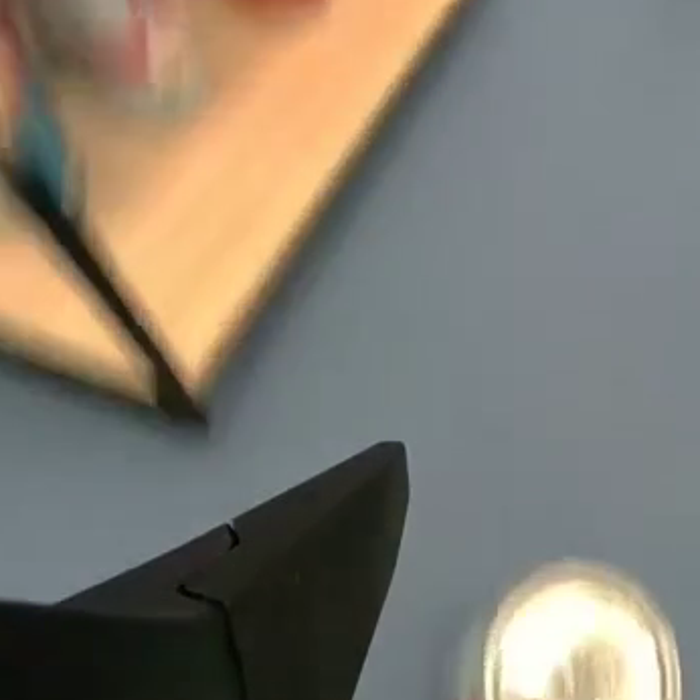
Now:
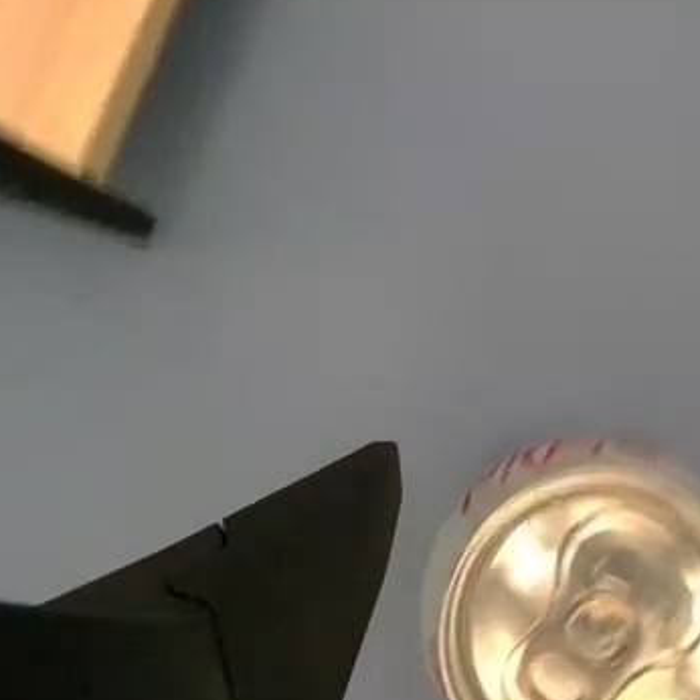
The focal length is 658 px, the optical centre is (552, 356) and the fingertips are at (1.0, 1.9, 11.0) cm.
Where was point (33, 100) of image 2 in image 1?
[180, 311]
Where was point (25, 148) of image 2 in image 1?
[160, 352]
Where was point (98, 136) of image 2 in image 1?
[211, 349]
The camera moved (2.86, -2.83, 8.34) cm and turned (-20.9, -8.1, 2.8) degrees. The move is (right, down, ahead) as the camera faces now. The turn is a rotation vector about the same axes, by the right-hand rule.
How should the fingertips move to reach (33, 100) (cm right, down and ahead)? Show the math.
Same point in image 1: (180, 311)
Lens distortion: small
With the camera's turn undone = (180, 311) rotated by (20.9, 8.1, -2.8) degrees = (261, 82)
Shift in x = 261 - 33 = 228 px
Pixels from centre = 261 - 552 = -291 px
Depth = (focal length · move right - pixels from centre · move ahead) / shift = (658 · 2.86 - (-291) · 8.34) / 228 = (1881.88 - (-2426.94)) / 228 = 4308.82 / 228 = 18.9 cm
Right of the camera ≈ -15.2 cm
Down from the camera ≈ -7.5 cm
From the fingertips = (right, down, depth) - fingertips = (-15.2, -7.5, 18.9) - (1.0, 1.9, 11.0) = (-16.2, -9.4, 7.9) cm
Between the fingers? no
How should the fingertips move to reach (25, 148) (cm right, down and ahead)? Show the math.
Same point in image 1: (160, 352)
Lens distortion: small
With the camera's turn undone = (160, 352) rotated by (20.9, 8.1, -2.8) degrees = (252, 127)
Shift in x = 252 - 25 = 227 px
Pixels from centre = 252 - 552 = -300 px
Depth = (focal length · move right - pixels from centre · move ahead) / shift = (658 · 2.86 - (-300) · 8.34) / 227 = (1881.88 - (-2502)) / 227 = 4383.88 / 227 = 19.3 cm
Right of the camera ≈ -15.7 cm
Down from the camera ≈ -6.2 cm
From the fingertips = (right, down, depth) - fingertips = (-15.7, -6.2, 19.3) - (1.0, 1.9, 11.0) = (-16.7, -8.1, 8.3) cm
Between the fingers? no
